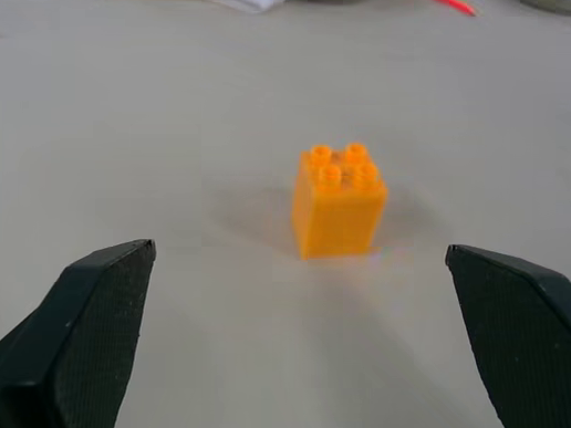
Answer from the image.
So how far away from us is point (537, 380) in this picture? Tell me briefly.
It's 7 cm away.
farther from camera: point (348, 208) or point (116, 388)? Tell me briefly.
Point (348, 208) is further away.
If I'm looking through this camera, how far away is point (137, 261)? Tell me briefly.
It's roughly 9 cm from the lens.
